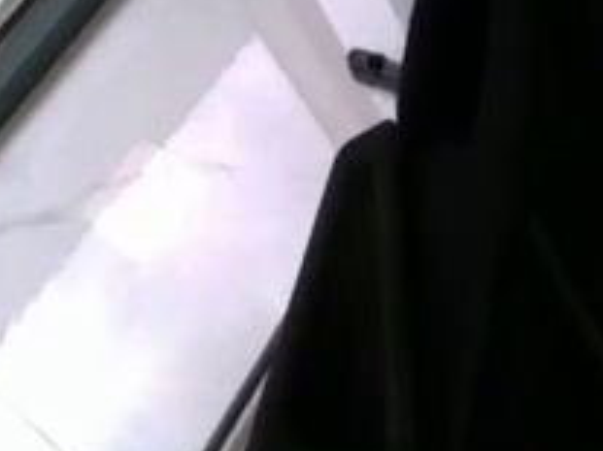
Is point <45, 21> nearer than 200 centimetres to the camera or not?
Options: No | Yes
Yes
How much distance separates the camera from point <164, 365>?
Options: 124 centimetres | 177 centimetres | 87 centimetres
124 centimetres
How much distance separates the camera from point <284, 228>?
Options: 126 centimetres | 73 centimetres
126 centimetres
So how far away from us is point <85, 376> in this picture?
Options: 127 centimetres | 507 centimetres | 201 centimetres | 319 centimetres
127 centimetres
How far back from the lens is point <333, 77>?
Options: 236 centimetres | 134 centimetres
134 centimetres
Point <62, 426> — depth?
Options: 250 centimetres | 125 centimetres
125 centimetres
